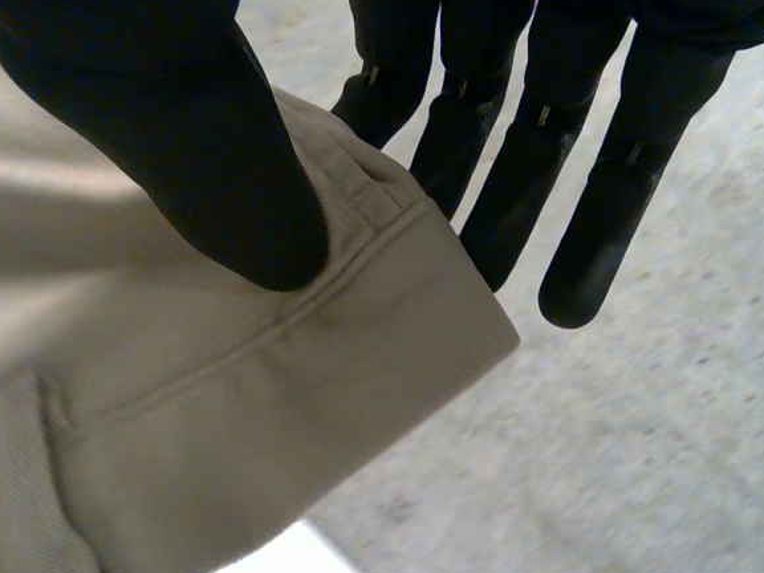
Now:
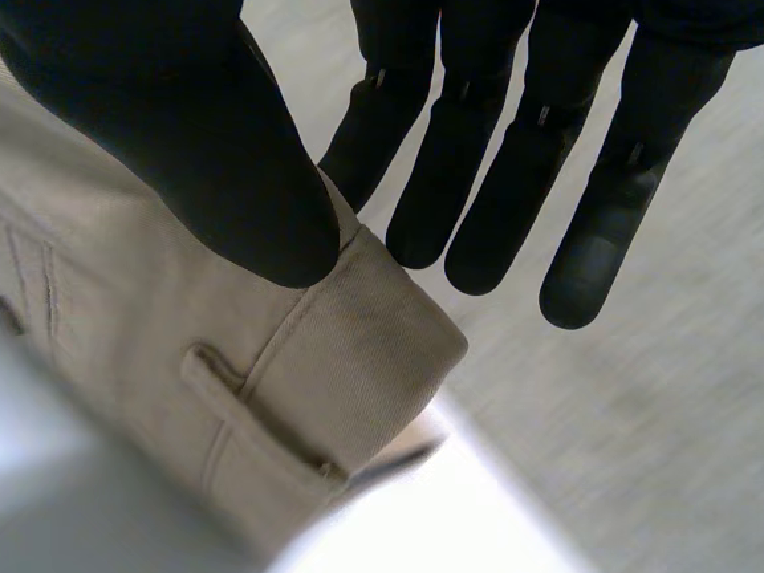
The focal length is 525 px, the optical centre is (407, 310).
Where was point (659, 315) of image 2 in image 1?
[620, 471]
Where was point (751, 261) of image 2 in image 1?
[699, 402]
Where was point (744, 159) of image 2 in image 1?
[666, 299]
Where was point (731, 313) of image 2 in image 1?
[693, 460]
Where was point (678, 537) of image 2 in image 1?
out of view
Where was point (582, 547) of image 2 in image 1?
out of view
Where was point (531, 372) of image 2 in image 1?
[492, 558]
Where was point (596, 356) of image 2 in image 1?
[561, 529]
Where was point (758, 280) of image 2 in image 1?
[710, 421]
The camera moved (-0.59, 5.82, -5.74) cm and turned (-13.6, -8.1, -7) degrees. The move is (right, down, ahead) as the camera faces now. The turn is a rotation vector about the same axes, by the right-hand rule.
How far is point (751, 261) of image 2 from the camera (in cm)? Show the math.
Match in image 1: (699, 402)
Lens distortion: small
Corrected for the turn = (699, 402) rotated by (13.6, 8.1, 7) degrees = (790, 321)
Shift in y = 321 - 261 = 60 px
Pixels from centre = 321 - 310 = 11 px
Depth = (focal length * move down - pixels from centre * move ahead) / shift = (525 * 5.82 - 11 * (-5.74)) / 60 = (3055.5 - (-63.14)) / 60 = 3118.64 / 60 = 52.0 cm
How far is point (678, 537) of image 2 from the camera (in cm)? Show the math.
Match in image 1: out of view, so can't triangulate
Estimated depth ≈ 54.4 cm
